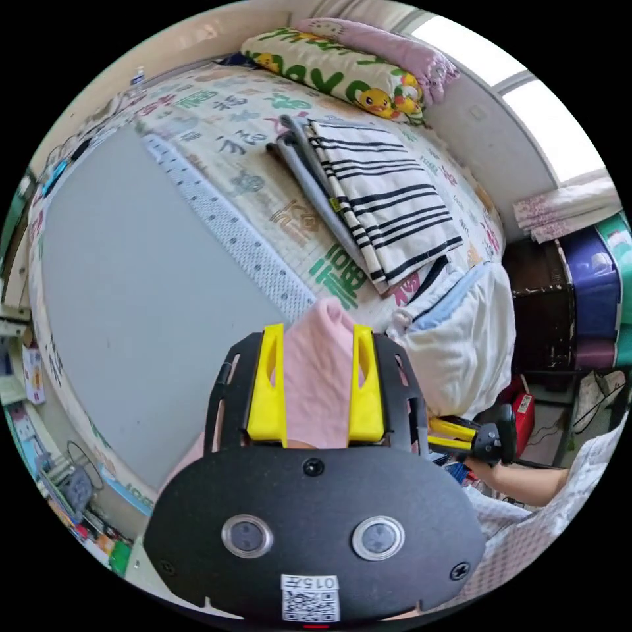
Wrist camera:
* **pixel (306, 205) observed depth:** 31.2 centimetres
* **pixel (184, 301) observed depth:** 24.0 centimetres
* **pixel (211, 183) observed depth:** 26.1 centimetres
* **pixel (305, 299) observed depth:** 30.1 centimetres
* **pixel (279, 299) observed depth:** 28.7 centimetres
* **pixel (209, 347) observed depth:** 24.8 centimetres
